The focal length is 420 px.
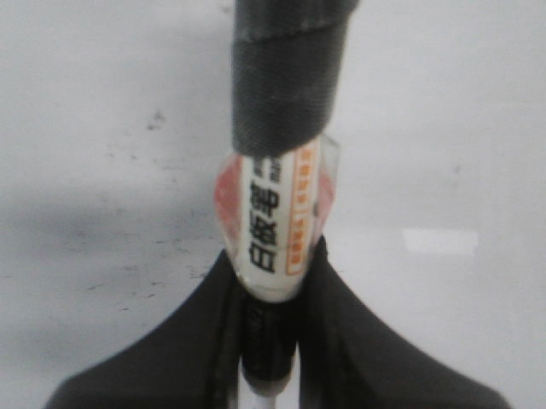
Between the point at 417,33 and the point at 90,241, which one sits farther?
the point at 90,241

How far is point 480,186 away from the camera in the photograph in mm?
147

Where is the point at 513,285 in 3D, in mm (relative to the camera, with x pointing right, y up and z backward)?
(98, -41, -173)

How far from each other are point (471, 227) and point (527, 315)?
0.061m

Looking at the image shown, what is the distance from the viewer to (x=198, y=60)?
124mm

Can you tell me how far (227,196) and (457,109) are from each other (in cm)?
7.8

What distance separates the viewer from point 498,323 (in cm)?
18.7

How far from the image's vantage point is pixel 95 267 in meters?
0.171

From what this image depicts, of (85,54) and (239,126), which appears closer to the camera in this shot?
(239,126)

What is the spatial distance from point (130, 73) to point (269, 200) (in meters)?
0.067

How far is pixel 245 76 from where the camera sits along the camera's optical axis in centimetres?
7.8

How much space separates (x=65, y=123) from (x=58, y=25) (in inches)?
1.23

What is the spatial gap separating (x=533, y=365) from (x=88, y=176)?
21.9 cm

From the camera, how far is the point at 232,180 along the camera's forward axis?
0.100 m

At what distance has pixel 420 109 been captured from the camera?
13.1 centimetres

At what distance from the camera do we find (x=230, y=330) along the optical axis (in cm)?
8.8

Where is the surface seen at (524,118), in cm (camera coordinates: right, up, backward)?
(7.8, 2.1, -13.2)

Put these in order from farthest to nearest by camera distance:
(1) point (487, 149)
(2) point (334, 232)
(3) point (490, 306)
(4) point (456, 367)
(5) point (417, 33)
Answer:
(4) point (456, 367) → (3) point (490, 306) → (2) point (334, 232) → (1) point (487, 149) → (5) point (417, 33)

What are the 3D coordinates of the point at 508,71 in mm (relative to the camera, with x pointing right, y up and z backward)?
(69, 34, -124)

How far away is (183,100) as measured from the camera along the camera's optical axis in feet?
0.430

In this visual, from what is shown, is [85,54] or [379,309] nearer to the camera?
[85,54]

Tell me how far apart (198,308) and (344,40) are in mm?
62

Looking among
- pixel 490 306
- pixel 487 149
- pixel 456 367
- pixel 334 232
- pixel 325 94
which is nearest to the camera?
pixel 325 94
